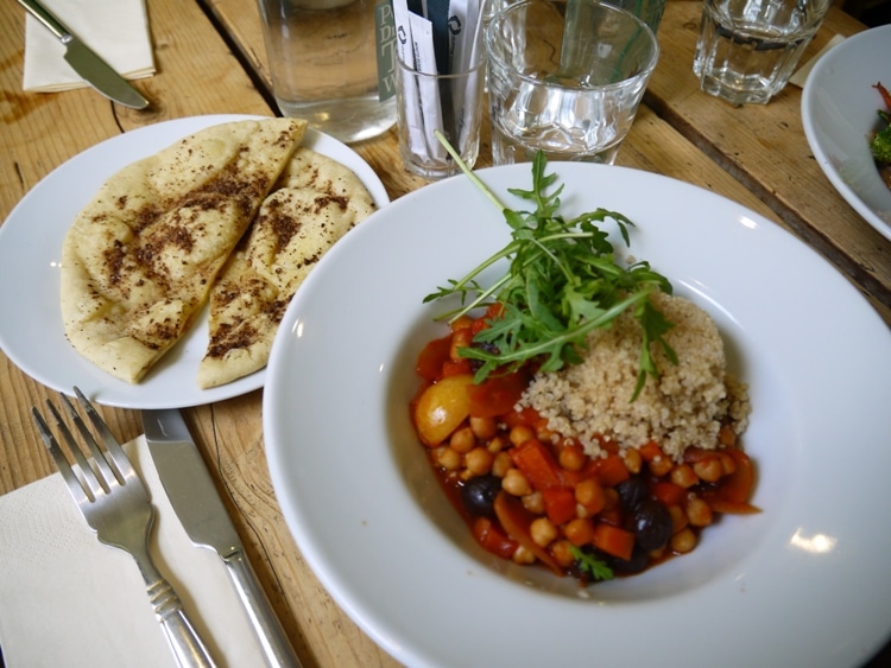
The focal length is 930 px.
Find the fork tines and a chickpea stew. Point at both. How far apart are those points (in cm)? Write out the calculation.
Fork tines: pixel (99, 460), depth ~ 38.4 cm
Chickpea stew: pixel (562, 476), depth ~ 37.1 cm
Gap in the image plane ~ 19.0 cm
Depth gap = 38.4 - 37.1 = 1.3 cm
Total distance = sqrt(gap in the image plane**2 + depth gap**2) = sqrt(19.0**2 + 1.3**2) = 19.0 cm
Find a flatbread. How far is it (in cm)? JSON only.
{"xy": [165, 240], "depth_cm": 46.4}
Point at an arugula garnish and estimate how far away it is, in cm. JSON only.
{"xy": [555, 286], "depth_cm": 38.8}
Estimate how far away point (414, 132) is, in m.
0.49
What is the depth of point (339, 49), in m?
0.52
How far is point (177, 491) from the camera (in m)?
0.38
